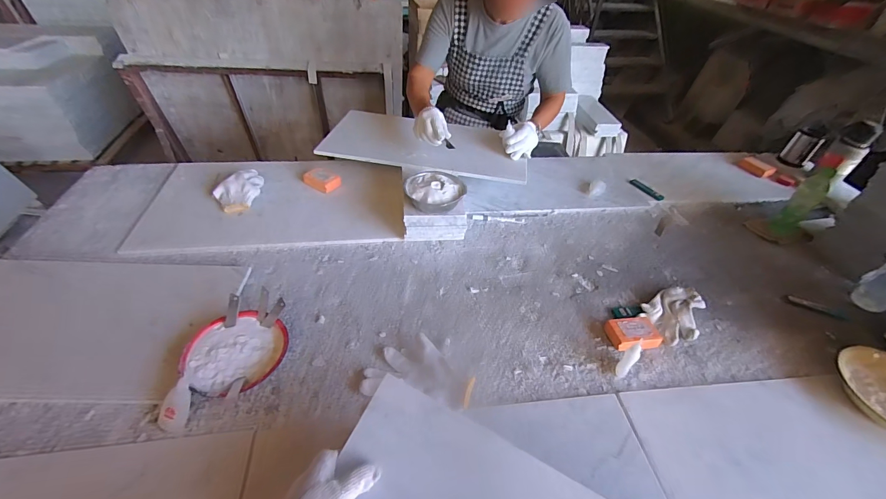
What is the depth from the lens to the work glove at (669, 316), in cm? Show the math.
Opposite edges: (662, 289), (696, 338)
Real size across the line of sight ≈ 13.1 cm
Size in pixels = √((696 - 662)² + (338 - 289)²) = 60 px
Focal length ≈ 380 px
Depth = focal length · real size / size in pixels = 380 · 13.1 / 60 = 83.0 cm
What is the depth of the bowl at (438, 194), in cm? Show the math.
Opposite edges: (404, 191), (466, 191)
Real size across the line of sight ≈ 15.5 cm
Size in pixels = 466 - 404 = 62 px
Depth = focal length · real size / size in pixels = 380 · 15.5 / 62 = 95.0 cm
